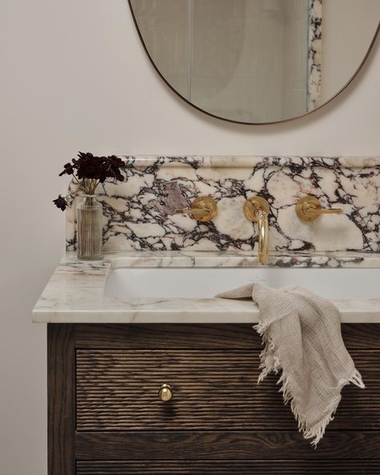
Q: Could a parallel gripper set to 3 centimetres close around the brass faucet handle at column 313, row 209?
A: Nope
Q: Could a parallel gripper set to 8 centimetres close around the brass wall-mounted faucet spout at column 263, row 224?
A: Yep
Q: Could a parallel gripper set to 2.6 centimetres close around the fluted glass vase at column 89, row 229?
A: Nope
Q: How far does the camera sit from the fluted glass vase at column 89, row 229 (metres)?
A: 2.004 metres
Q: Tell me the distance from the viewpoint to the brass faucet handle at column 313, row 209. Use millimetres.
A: 2121 millimetres
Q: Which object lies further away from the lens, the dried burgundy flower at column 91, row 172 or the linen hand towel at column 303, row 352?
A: The dried burgundy flower
